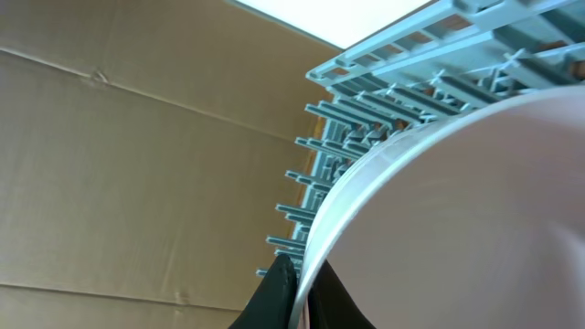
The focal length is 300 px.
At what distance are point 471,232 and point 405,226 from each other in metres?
0.029

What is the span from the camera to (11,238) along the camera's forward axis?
0.485 metres

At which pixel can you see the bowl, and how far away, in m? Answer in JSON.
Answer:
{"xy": [475, 210], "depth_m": 0.121}

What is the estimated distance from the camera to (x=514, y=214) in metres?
0.120

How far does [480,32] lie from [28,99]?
624 mm

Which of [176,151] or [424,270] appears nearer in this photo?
[424,270]

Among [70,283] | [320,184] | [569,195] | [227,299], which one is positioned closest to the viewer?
[569,195]

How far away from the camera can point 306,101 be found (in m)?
0.631

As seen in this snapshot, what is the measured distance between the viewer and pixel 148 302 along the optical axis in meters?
0.570

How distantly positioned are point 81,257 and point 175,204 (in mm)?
181

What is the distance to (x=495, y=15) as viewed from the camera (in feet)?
0.638

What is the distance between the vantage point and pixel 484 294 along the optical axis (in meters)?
0.127

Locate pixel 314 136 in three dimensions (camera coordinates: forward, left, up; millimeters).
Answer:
(643, -43, 62)

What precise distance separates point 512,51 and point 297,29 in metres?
0.459

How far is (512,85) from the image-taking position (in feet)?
0.753

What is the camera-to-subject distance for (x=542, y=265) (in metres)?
0.122

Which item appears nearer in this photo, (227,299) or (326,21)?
(326,21)

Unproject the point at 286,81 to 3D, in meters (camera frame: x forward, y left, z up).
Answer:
(0.613, 0.018, 0.172)
